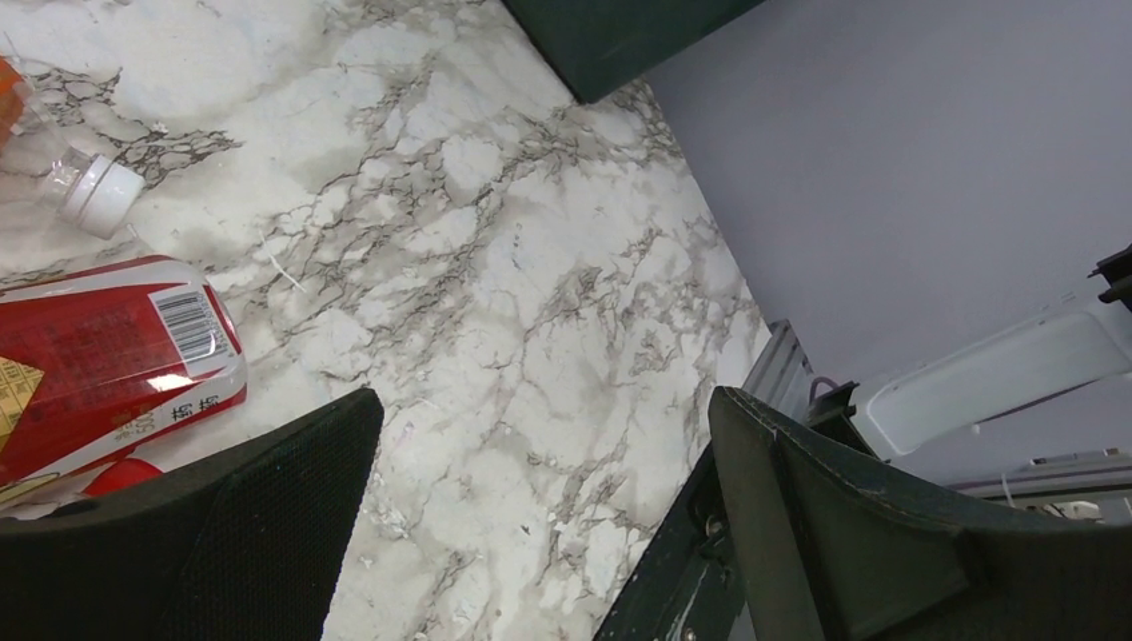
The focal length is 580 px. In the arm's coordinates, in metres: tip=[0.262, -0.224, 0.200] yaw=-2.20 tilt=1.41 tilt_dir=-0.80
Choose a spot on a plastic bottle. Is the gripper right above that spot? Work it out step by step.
Plastic bottle: at (80, 186)
Where the gripper would land: (260, 497)
Error right in the image ≈ -0.103 m
Error up in the image ≈ 0.094 m
Image right, in the arm's axes = (cos(yaw), sin(yaw)) = (cos(-2.20), sin(-2.20)) = (-0.589, -0.808)
Image up, in the arm's axes = (-sin(yaw), cos(yaw)) = (0.808, -0.589)
Move = error right * image right + error up * image up = -0.103 * (-0.589, -0.808) + 0.094 * (0.808, -0.589) = (0.137, 0.028) m
Goal = tip + move = (0.262, -0.224) + (0.137, 0.028) = (0.399, -0.196) m
Length of the move = sqrt(0.137^2 + 0.028^2) = 0.140 m
Lined up (within 0.02 m)? 0.140 >= 0.02, so no
